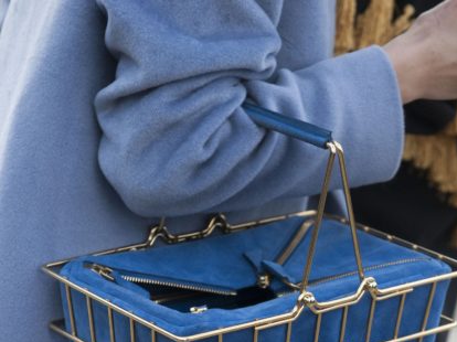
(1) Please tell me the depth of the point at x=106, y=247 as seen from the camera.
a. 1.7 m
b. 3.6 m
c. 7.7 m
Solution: a
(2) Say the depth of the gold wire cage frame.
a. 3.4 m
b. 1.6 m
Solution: b
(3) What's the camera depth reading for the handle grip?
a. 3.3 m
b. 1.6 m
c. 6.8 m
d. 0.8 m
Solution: b
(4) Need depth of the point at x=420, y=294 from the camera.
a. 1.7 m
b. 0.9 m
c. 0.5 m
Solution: a
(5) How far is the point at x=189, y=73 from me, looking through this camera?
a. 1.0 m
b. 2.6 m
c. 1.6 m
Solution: c
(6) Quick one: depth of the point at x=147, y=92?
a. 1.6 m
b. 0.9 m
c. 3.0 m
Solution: a
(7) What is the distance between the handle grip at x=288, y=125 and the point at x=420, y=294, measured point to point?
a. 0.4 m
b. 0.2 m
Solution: b
